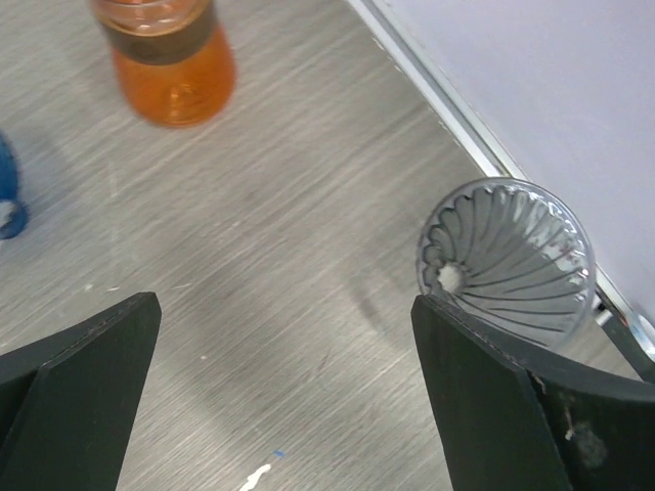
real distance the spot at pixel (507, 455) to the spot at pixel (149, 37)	10 inches
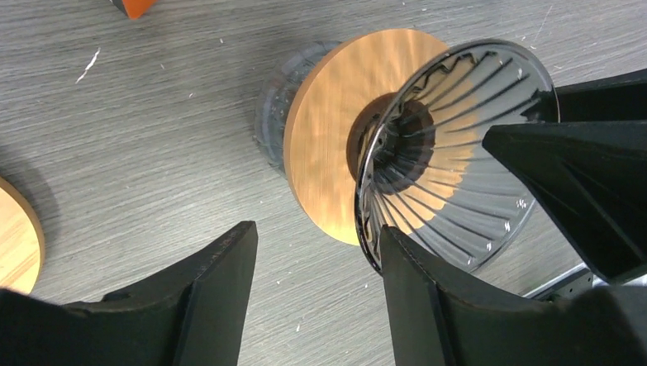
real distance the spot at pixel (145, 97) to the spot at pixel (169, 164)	2 inches
